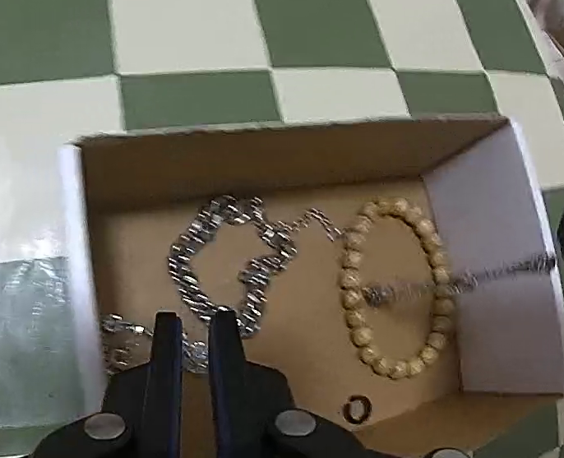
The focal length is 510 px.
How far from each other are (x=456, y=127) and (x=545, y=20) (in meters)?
0.775

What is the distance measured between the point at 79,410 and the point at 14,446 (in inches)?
1.22

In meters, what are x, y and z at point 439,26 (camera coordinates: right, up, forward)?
(0.105, 0.124, 0.292)

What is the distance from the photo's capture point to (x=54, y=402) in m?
0.174

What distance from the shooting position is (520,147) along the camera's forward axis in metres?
0.193

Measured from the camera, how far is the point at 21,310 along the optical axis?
0.177m

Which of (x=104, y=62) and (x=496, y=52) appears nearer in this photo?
(x=104, y=62)

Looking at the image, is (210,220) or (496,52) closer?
(210,220)

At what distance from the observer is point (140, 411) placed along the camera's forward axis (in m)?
0.084

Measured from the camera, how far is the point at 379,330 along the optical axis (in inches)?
9.00

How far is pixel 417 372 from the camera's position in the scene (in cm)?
22.5

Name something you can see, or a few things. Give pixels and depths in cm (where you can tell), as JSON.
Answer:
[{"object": "small dark ring", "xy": [358, 409]}, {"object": "open cardboard box", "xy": [289, 150], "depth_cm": 17.7}, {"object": "chunky silver bracelet", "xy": [224, 267]}, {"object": "thin silver chain", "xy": [121, 344]}, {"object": "wooden bead bracelet", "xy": [401, 284]}]

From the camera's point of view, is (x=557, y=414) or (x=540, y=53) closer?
(x=557, y=414)

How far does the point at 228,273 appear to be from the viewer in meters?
0.208

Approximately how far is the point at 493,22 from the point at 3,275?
339 mm

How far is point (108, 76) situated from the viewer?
0.686 ft

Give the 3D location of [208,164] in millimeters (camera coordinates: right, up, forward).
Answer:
(-25, 22, 172)

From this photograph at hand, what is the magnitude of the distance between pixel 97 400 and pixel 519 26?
365mm
